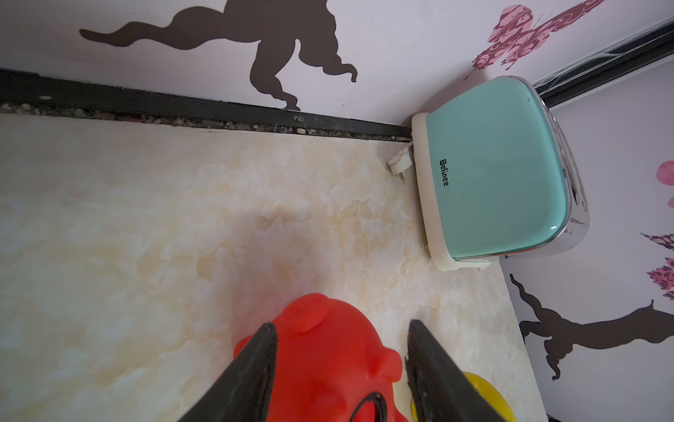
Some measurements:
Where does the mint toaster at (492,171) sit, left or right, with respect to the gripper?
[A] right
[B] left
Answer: [A] right
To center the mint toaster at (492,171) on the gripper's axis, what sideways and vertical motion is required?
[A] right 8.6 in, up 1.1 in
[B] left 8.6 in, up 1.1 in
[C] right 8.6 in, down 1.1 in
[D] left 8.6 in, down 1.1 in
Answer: [C] right 8.6 in, down 1.1 in
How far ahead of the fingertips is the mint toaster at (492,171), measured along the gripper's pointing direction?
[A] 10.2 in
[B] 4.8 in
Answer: [A] 10.2 in
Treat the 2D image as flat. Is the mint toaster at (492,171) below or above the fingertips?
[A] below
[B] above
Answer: [B] above
